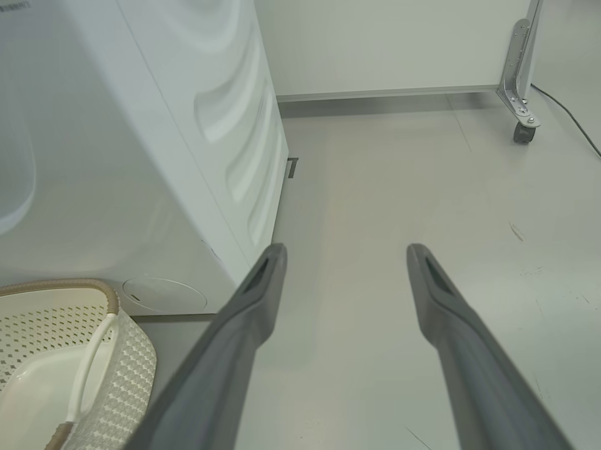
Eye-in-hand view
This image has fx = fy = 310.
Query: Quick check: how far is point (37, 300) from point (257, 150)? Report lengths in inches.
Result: 14.8 inches
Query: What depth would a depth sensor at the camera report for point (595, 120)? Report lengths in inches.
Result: 28.1 inches
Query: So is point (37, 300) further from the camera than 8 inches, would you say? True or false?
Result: true
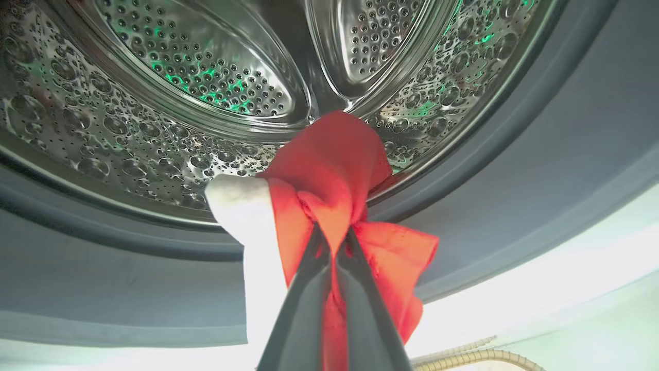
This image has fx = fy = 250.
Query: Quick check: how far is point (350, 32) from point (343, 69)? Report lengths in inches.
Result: 2.0 inches
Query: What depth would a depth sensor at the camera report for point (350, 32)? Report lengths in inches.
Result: 13.5 inches
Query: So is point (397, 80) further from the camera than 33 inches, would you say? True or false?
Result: false
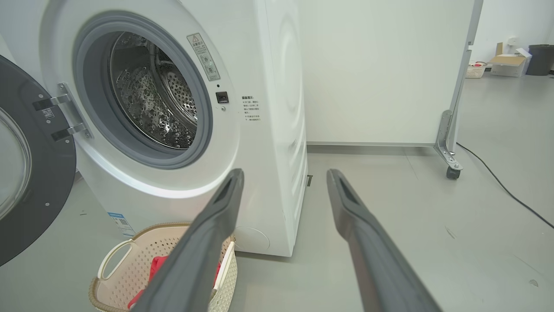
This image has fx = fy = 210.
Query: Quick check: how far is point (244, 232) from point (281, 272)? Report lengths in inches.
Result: 6.0 inches
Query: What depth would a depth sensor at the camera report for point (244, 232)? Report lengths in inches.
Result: 21.5 inches
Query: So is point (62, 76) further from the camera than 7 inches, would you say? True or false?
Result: true
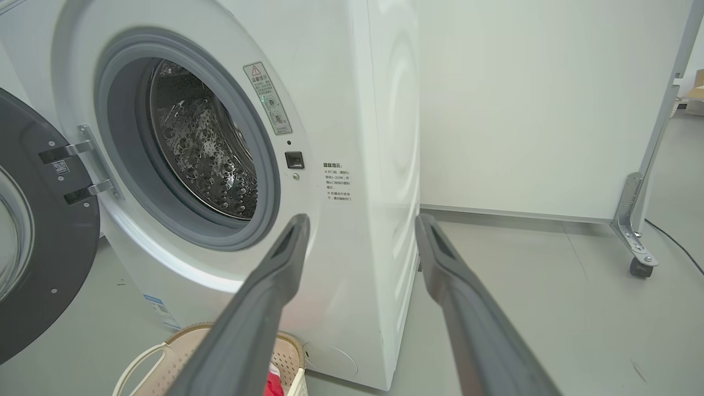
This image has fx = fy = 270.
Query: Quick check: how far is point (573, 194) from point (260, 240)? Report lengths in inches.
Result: 34.3 inches
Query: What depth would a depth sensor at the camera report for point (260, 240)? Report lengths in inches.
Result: 16.0 inches
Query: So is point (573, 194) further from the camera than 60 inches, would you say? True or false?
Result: false
